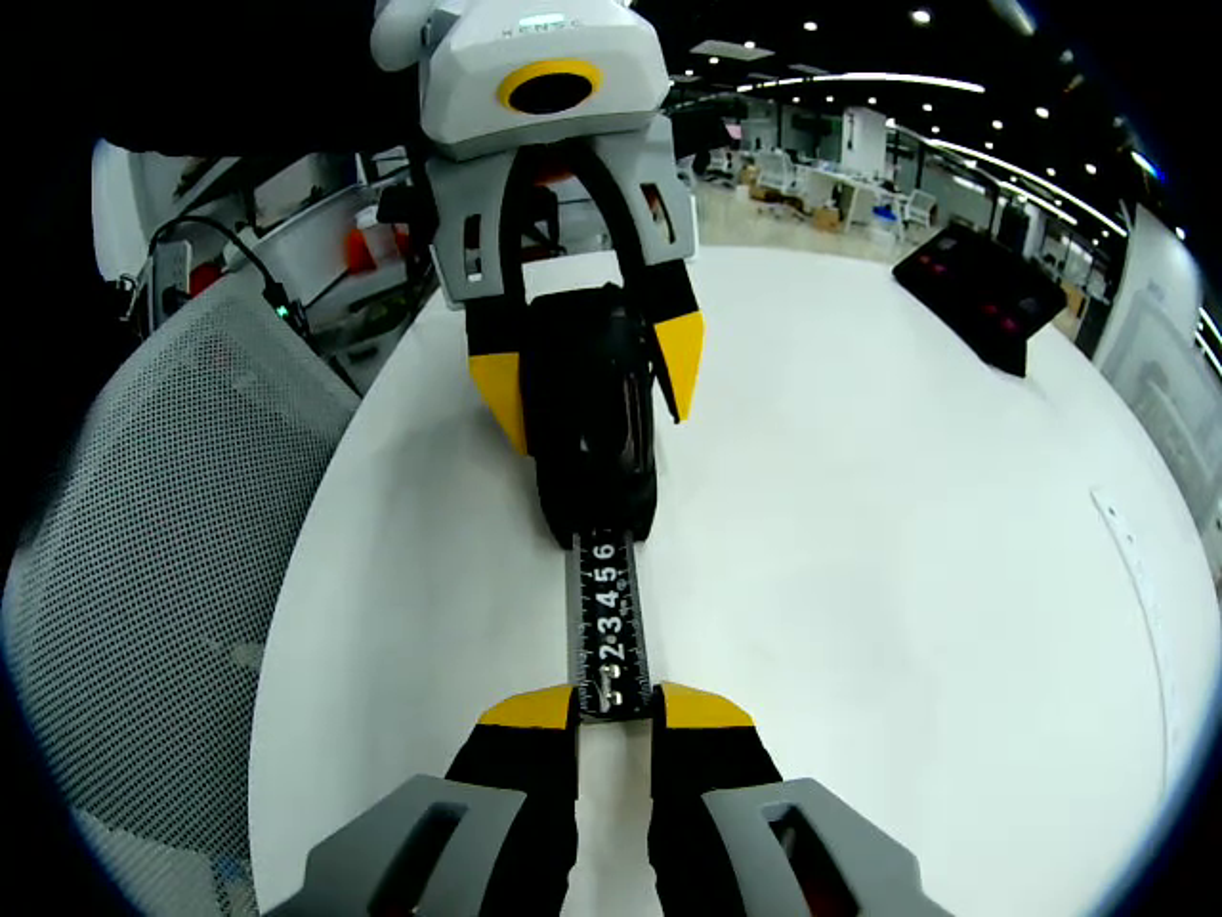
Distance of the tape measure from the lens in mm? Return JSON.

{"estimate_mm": 138}

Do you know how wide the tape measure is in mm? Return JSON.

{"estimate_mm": 24}

